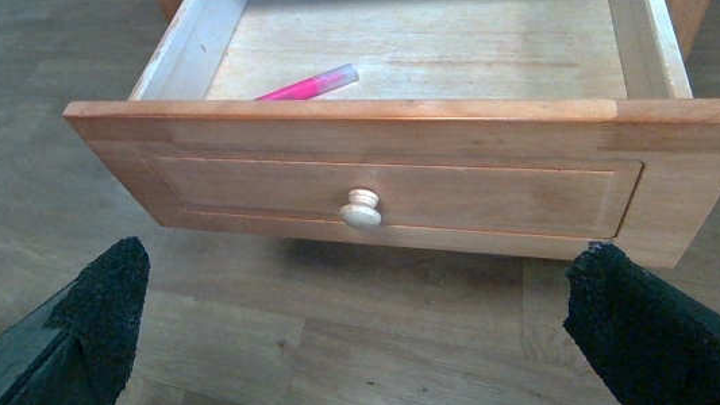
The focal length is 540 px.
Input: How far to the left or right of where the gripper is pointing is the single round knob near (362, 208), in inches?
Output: 1.0 inches right.
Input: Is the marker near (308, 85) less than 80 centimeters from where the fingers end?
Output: Yes.
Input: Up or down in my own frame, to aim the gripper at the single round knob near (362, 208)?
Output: Down.
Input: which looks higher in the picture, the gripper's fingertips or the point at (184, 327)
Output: The gripper's fingertips.
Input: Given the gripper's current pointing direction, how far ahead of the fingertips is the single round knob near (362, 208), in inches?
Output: 6.9 inches.
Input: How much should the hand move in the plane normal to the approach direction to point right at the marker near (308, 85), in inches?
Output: 0.3 inches left / 4.5 inches down.
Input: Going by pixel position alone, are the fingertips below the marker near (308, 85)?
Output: Yes.
